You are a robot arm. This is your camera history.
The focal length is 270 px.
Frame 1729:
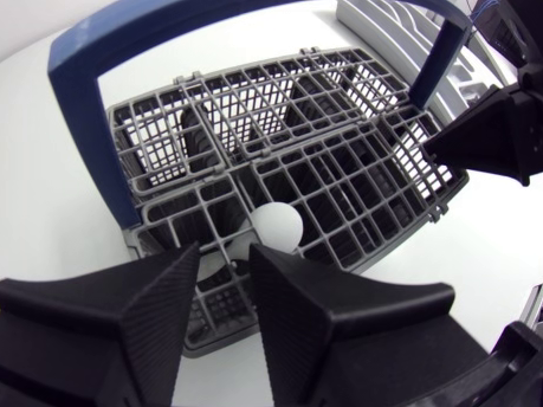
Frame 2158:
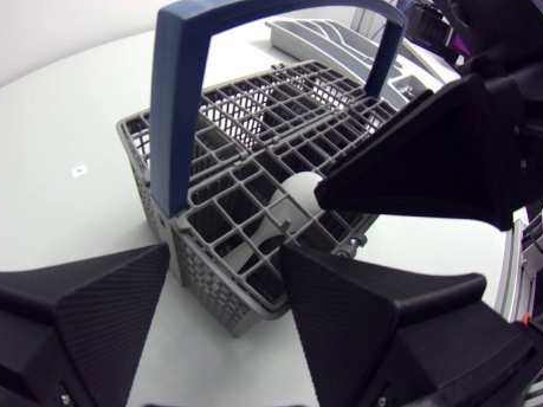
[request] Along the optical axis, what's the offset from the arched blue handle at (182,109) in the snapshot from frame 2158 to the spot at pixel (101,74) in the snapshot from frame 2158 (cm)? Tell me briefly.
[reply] Roughly 28.7 centimeters.
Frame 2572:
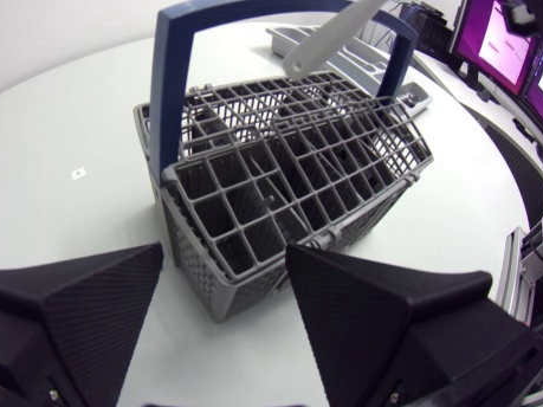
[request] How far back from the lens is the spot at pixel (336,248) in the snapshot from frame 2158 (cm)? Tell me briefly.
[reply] Somewhere near 12.5 centimeters.
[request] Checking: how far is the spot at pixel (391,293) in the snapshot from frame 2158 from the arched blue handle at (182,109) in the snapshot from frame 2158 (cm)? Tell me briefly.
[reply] approx 7.6 centimeters
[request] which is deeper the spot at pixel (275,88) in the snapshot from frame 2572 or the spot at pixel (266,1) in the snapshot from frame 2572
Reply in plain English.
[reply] The spot at pixel (275,88) in the snapshot from frame 2572, I'd say.
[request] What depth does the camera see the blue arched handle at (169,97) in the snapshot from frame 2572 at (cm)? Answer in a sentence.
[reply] It's about 9.7 centimeters away.
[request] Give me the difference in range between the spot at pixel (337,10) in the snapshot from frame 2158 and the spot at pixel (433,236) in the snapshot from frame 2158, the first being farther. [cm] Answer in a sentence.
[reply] The spot at pixel (337,10) in the snapshot from frame 2158 is 67.1 centimeters farther back.
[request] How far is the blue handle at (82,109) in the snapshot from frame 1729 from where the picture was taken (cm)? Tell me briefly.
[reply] Maybe 4.9 centimeters.
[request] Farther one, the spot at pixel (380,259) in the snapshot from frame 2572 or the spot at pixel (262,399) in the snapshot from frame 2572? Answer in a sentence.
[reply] The spot at pixel (380,259) in the snapshot from frame 2572 sits farther back.
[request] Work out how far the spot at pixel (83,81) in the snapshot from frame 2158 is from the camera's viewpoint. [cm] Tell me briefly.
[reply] Looks like 34.5 centimeters.
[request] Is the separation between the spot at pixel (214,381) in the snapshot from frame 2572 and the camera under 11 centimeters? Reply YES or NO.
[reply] NO
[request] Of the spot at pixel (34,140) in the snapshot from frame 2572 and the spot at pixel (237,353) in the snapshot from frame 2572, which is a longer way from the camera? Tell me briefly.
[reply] the spot at pixel (34,140) in the snapshot from frame 2572
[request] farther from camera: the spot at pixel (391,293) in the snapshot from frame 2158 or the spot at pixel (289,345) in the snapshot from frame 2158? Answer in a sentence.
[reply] The spot at pixel (289,345) in the snapshot from frame 2158, it's more distant.
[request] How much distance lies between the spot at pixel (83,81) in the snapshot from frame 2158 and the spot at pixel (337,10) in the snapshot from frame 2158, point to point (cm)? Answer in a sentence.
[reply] My estimate is 113.8 centimeters.
